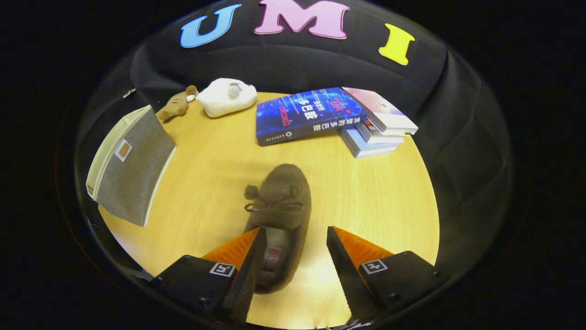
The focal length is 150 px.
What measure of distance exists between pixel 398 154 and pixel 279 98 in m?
0.395

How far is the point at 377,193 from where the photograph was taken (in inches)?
11.10

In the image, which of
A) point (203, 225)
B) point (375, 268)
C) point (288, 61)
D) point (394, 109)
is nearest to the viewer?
point (375, 268)

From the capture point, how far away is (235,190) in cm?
27.3

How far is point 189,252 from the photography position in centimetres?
18.2

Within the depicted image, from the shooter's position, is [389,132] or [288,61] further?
[288,61]

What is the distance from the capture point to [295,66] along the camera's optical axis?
1.520 feet

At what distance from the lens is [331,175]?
11.95 inches

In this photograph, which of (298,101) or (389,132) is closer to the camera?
(389,132)

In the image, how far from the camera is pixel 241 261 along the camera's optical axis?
0.081 metres

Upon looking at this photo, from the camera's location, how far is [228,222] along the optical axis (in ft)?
0.762

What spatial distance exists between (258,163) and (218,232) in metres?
0.180

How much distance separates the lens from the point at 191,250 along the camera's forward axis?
18.5cm

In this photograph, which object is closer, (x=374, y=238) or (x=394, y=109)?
(x=374, y=238)

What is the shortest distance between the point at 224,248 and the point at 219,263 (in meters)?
0.030

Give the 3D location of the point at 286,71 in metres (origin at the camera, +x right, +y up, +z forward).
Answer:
(-0.041, 0.468, 0.485)

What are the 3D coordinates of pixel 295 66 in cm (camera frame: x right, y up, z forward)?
(-0.3, 48.2, 46.2)

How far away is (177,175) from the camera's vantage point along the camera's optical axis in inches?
10.89

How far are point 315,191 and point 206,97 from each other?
1.359ft

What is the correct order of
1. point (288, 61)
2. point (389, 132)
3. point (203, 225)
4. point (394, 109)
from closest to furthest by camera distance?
point (203, 225) < point (389, 132) < point (394, 109) < point (288, 61)

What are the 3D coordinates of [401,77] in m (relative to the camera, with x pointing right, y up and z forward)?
(0.465, 0.476, 0.409)

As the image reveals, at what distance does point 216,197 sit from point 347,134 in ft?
1.104

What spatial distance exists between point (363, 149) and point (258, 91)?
0.553 meters
